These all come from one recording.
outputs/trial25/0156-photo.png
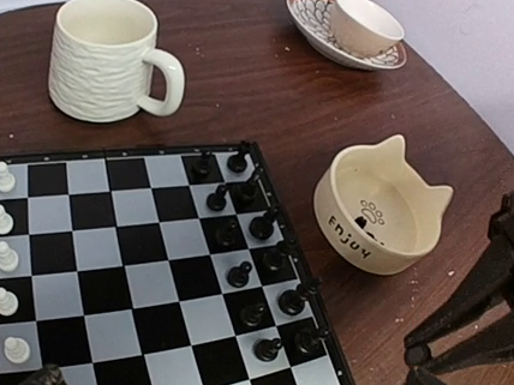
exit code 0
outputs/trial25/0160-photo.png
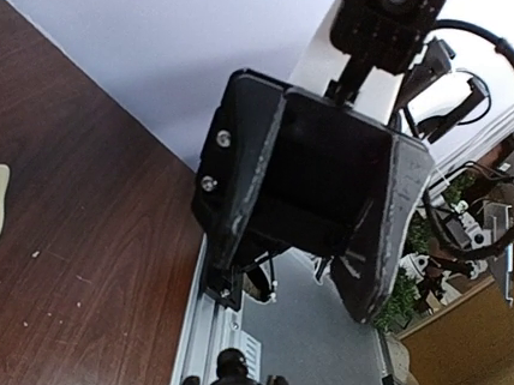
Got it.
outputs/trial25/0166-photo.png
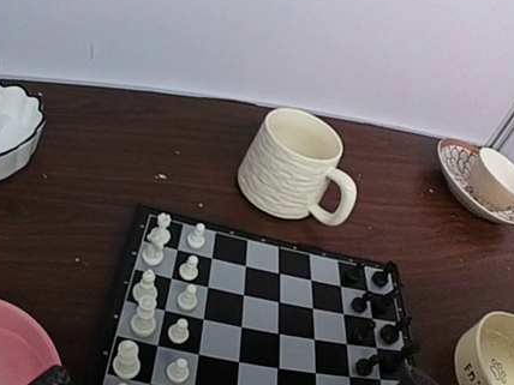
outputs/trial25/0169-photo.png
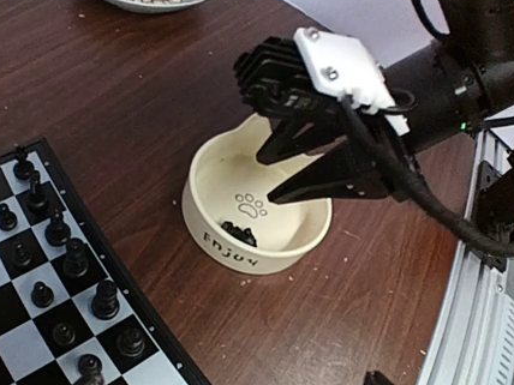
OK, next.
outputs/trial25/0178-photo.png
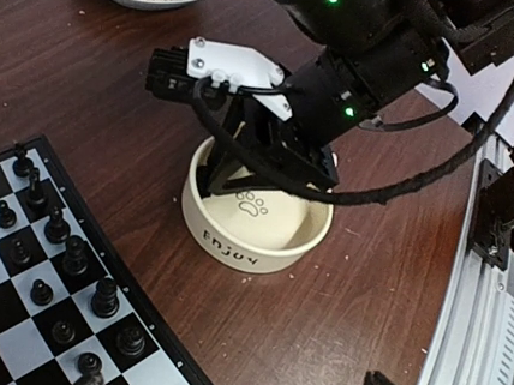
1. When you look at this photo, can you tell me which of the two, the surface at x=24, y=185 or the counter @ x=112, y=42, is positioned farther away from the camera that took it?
The counter @ x=112, y=42, I'd say.
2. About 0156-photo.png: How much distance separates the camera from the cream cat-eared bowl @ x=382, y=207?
It's roughly 15.6 inches from the lens.
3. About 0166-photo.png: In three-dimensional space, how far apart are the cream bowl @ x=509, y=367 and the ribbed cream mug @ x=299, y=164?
~13.3 inches
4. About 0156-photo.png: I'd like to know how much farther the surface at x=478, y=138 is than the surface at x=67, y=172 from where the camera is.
12.2 inches more distance.
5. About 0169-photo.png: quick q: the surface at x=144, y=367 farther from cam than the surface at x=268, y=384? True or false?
false
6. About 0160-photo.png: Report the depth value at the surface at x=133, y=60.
I'd say 26.1 inches.
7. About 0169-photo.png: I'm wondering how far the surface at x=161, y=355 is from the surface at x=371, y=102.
Estimated: 8.0 inches.
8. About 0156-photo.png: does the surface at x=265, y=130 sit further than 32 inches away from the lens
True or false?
false
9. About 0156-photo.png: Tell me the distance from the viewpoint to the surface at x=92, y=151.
About 12.1 inches from the camera.
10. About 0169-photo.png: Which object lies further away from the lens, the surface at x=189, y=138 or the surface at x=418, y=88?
The surface at x=189, y=138 is more distant.
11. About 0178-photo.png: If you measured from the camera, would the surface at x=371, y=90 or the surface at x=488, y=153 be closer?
The surface at x=371, y=90 is in front.
